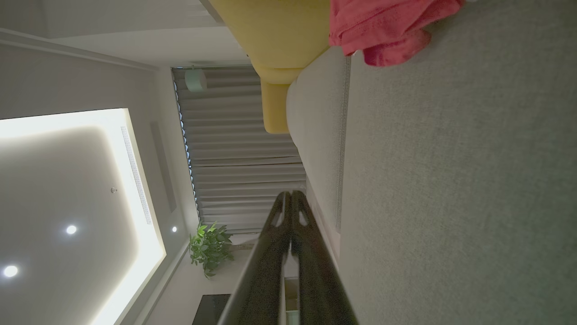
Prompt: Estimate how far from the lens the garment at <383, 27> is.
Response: approximately 0.15 metres

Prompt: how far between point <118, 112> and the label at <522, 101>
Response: This photo doesn't show any label.

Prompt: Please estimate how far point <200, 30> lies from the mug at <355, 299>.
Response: I don't see a mug.

